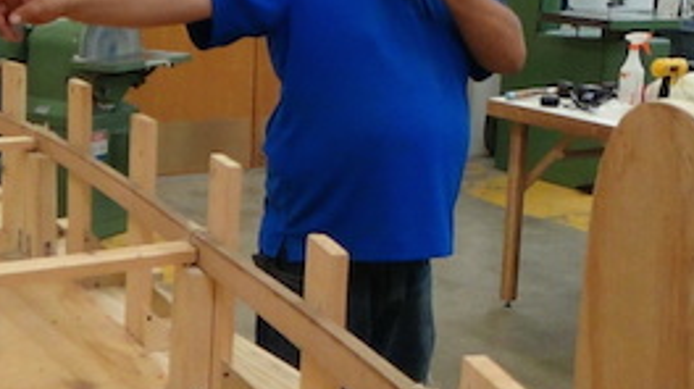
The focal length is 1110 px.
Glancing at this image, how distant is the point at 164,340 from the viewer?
6.93 feet

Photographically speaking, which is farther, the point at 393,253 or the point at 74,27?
the point at 74,27

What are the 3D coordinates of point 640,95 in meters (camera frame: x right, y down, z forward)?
(1.08, -0.36, 4.09)

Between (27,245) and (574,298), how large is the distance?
9.18 ft

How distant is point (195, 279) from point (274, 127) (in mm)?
349

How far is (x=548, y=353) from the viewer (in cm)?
413

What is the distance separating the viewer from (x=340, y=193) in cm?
188

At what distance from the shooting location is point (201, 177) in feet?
21.6

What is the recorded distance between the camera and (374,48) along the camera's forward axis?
1848mm

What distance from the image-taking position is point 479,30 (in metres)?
1.87

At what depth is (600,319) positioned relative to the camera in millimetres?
847

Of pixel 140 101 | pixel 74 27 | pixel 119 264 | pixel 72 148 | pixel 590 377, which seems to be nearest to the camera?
pixel 590 377

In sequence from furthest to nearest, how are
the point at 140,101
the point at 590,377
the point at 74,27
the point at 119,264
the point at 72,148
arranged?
the point at 140,101
the point at 74,27
the point at 72,148
the point at 119,264
the point at 590,377

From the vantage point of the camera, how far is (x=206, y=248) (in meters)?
1.77

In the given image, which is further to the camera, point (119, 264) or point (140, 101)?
point (140, 101)

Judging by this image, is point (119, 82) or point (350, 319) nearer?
point (350, 319)

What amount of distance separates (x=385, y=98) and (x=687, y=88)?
231 centimetres

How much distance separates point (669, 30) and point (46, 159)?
5.05 metres

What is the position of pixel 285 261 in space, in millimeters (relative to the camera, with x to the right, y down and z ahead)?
(-111, 119, 1981)

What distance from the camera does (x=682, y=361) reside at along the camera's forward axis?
2.54 feet

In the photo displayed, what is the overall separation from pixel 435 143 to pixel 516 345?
242 cm

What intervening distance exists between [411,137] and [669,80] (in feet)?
8.04

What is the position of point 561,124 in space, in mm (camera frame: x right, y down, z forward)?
(761, -249, 3944)
